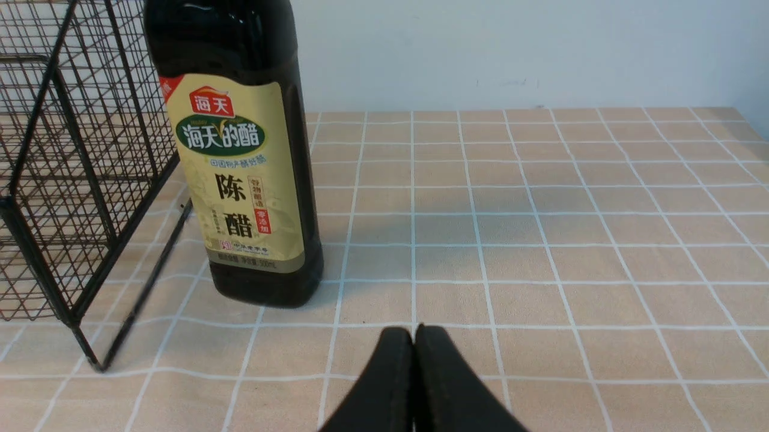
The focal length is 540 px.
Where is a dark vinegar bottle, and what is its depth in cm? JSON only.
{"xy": [220, 41], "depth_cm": 22.6}
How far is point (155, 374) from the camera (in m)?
0.304
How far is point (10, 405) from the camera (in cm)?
29.6
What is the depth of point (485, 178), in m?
0.460
